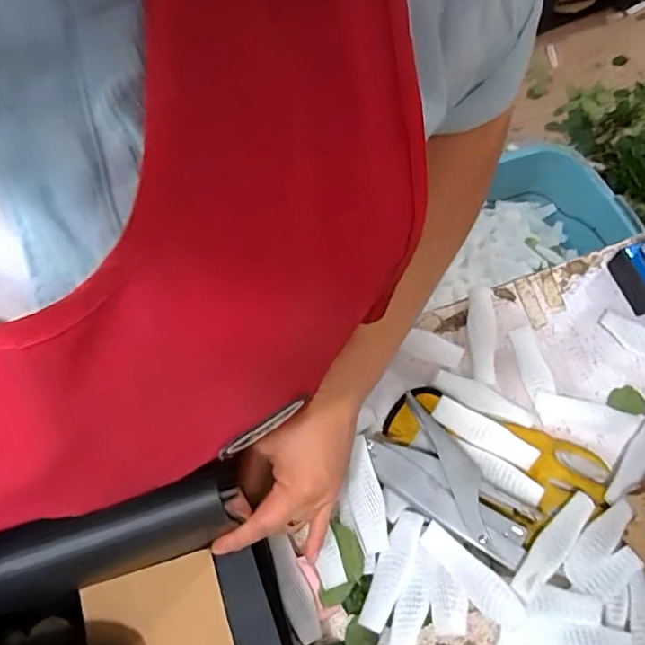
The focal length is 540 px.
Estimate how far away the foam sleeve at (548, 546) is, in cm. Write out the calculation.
Edges: (584, 493), (520, 598)
Actual size ~ 8.7 cm
Size in pixels = sqrt((584 - 520)**2 + (598 - 493)**2) = 123 px
Distance = focal length * actual size / size in pixels = 540 * 8.7 / 123 = 38.2 cm
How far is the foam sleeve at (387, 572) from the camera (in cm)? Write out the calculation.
Edges: (414, 512), (368, 629)
Actual size ~ 9.3 cm
Size in pixels = sqrt((414 - 368)**2 + (629 - 512)**2) = 126 px
Distance = focal length * actual size / size in pixels = 540 * 9.3 / 126 = 39.9 cm
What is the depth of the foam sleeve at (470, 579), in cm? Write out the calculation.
Edges: (425, 529), (521, 624)
Actual size ~ 9.5 cm
Size in pixels = sqrt((521 - 425)**2 + (624 - 529)**2) = 135 px
Distance = focal length * actual size / size in pixels = 540 * 9.5 / 135 = 38.0 cm
